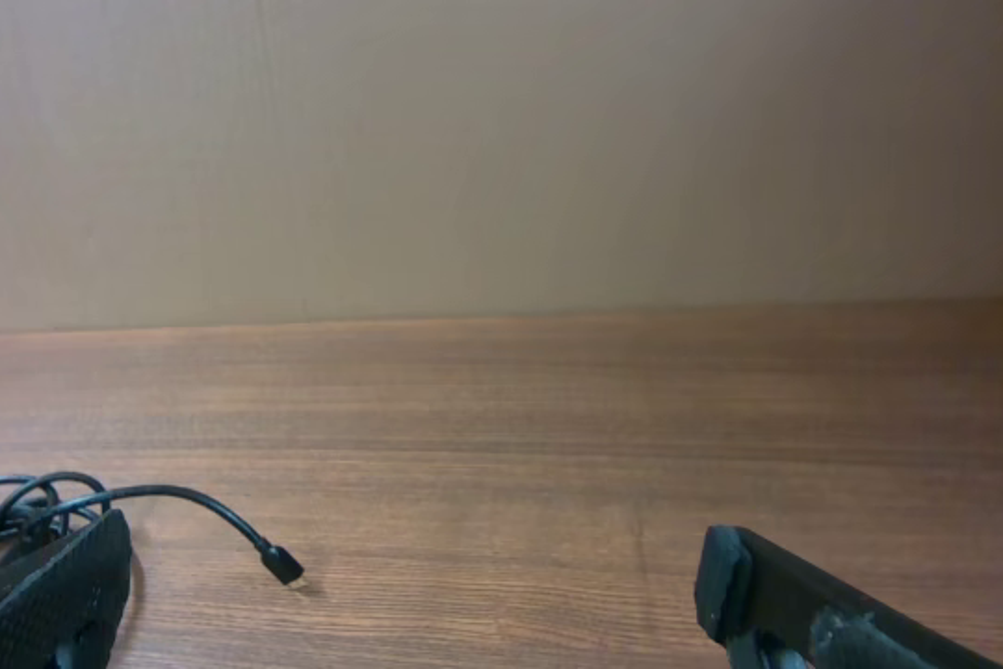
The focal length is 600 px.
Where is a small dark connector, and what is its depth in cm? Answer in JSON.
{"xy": [277, 560], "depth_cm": 32.1}
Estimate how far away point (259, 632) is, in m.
0.31
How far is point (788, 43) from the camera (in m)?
0.50
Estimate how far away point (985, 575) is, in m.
0.30
